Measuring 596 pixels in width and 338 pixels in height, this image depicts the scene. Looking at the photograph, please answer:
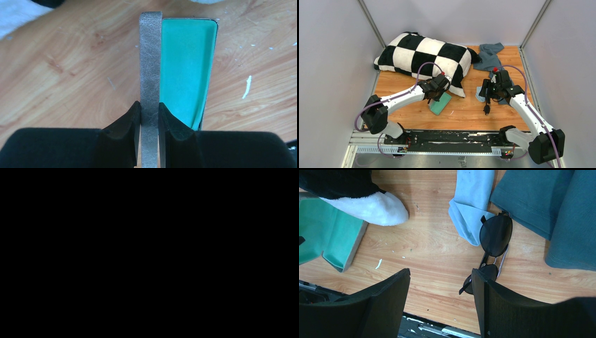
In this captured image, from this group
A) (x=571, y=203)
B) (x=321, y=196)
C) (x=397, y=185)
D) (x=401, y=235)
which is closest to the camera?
(x=571, y=203)

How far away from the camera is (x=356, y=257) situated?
350 mm

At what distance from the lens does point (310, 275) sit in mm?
439

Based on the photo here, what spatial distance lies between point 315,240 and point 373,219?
7.90 inches

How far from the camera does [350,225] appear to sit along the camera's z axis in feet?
1.044

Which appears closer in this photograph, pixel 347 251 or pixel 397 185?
pixel 397 185

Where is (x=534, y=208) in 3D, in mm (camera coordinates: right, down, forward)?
(117, -59, 199)

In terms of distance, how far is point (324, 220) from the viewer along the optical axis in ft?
1.049

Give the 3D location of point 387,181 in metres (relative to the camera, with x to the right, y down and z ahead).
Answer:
(-0.103, -0.126, 0.264)

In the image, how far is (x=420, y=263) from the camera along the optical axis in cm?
29.3

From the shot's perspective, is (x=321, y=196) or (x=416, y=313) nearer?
(x=321, y=196)

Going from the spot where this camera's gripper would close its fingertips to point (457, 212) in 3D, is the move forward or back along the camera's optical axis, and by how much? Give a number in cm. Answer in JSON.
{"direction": "forward", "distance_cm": 8.3}

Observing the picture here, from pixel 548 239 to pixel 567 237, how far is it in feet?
0.095

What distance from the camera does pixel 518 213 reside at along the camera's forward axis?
0.206 m

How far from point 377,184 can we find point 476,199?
0.606 feet

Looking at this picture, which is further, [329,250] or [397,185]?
[329,250]

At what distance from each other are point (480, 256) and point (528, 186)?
0.118 m

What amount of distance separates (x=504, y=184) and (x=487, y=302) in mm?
173

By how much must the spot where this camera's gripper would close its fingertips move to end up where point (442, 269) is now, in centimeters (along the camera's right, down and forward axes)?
(0.0, 1.0, 13.0)

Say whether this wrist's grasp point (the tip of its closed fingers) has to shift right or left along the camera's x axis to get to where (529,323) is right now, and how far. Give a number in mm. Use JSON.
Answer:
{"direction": "right", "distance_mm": 34}

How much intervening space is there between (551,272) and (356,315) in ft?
0.813

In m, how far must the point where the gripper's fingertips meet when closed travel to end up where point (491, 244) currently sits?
0.098

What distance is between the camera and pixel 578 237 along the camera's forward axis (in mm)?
163

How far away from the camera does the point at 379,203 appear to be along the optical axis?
21.7cm

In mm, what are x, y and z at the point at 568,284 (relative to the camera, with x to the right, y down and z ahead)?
(177, 46, 216)

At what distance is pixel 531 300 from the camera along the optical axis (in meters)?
0.073

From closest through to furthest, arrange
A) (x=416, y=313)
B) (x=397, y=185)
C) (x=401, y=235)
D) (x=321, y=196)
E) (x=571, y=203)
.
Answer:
1. (x=571, y=203)
2. (x=321, y=196)
3. (x=397, y=185)
4. (x=401, y=235)
5. (x=416, y=313)
